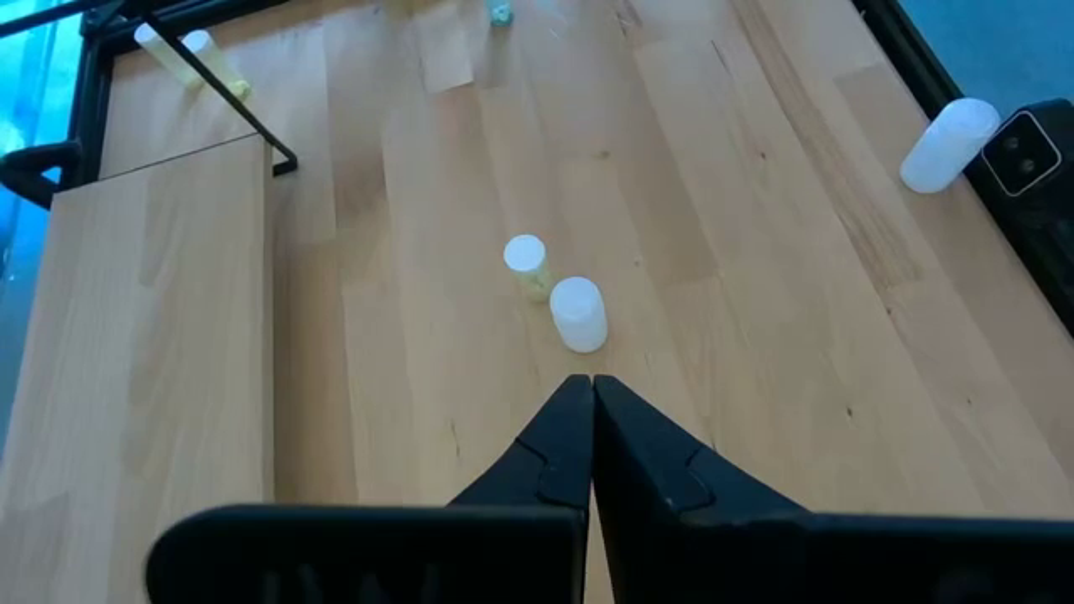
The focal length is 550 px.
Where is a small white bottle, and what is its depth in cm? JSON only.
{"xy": [957, 135], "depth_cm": 33.9}
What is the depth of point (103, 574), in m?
0.337
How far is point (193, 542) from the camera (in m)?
0.035
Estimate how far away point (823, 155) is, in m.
0.410
